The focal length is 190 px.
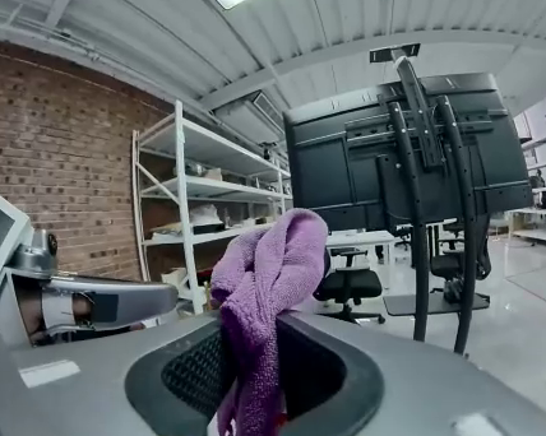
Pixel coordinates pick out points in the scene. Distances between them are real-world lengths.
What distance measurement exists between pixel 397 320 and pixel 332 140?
1.690m

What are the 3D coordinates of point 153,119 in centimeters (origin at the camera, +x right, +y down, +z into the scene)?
(-119.6, -100.3, 159.8)

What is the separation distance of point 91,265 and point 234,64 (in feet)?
7.931

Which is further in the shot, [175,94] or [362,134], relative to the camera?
[175,94]

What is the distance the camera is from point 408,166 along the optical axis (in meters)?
0.639

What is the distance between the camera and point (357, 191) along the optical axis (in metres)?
0.829

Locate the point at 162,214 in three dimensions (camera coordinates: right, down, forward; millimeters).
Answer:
(-1038, -25, 1645)

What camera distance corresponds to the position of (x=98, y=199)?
3.665 ft

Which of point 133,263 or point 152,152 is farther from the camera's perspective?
point 152,152

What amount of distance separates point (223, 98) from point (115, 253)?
7.069 ft

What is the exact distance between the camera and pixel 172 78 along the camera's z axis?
1.788 metres

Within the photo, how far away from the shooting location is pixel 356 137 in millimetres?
753

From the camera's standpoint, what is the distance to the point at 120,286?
0.356 feet

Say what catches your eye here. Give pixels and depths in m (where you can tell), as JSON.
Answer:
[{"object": "screen", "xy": [406, 157], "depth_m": 0.642}, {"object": "cloth", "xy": [264, 328]}]

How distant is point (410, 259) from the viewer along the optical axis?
309.7cm

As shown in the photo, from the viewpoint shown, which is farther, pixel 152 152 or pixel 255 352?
pixel 152 152

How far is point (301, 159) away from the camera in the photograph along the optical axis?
0.948 metres

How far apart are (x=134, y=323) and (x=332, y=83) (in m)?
3.101
